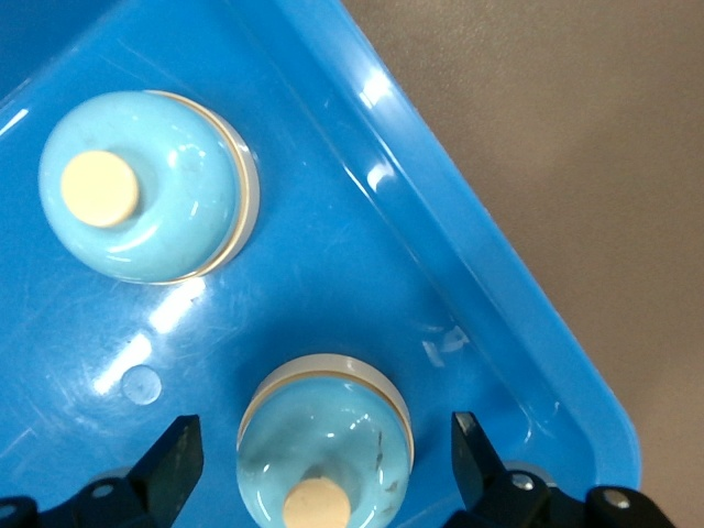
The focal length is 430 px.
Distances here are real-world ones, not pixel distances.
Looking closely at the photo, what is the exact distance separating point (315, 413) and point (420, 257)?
0.064 metres

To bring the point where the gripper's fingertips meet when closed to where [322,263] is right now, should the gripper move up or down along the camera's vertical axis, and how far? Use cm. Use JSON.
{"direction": "up", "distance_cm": 6.1}

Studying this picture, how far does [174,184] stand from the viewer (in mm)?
118

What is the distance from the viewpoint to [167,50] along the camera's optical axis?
0.482 ft

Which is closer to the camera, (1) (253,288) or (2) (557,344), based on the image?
(2) (557,344)

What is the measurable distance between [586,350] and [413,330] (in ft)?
0.223

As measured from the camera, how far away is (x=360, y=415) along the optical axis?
13.6 cm

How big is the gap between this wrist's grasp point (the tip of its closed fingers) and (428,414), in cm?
4.0

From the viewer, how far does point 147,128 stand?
0.117 meters

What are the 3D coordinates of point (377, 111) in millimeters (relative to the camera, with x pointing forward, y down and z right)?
(121, -44, 7)

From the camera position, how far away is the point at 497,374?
16.0 centimetres

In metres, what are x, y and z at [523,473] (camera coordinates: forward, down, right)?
(0.105, 0.051, 0.042)

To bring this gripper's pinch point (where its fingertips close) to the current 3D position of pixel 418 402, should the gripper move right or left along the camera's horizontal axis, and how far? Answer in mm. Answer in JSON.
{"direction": "right", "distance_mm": 36}

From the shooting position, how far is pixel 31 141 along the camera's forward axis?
0.498 feet

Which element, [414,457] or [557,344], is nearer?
[557,344]

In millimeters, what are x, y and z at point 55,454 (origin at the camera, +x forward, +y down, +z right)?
(170, 76, -120)

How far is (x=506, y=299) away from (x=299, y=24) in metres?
0.100

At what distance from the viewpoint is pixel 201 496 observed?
0.563 ft

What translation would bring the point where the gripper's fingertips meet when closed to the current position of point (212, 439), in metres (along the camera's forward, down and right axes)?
(0.004, 0.009, -0.045)

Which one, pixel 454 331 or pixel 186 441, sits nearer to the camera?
pixel 186 441

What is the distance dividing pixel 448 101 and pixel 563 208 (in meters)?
0.057

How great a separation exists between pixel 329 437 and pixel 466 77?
0.426ft

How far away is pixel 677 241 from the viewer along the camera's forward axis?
0.512 ft

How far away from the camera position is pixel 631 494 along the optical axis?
9.5 cm

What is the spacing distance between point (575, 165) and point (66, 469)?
230 mm
